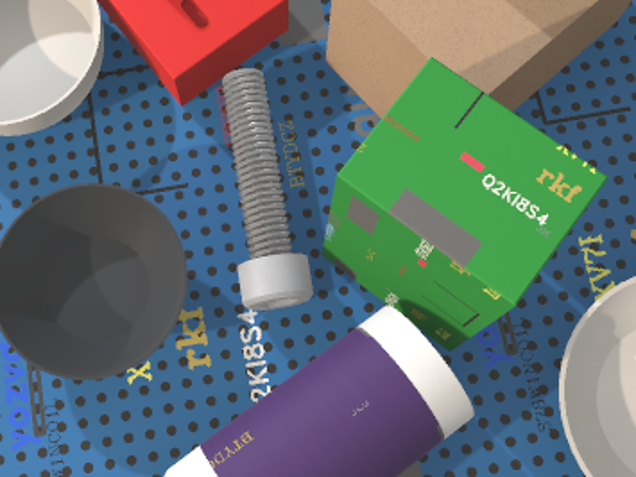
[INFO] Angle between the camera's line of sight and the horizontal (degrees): 77
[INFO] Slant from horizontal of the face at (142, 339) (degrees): 52
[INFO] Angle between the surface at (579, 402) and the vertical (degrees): 50
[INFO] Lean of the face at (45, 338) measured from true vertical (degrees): 40
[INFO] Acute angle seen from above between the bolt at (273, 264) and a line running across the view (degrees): 80
